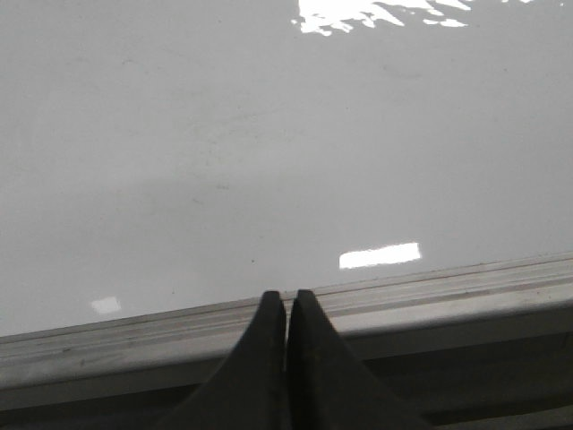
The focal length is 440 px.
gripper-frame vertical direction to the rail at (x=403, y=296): down
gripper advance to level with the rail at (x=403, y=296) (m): 0.052
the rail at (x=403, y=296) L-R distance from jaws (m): right: 0.047
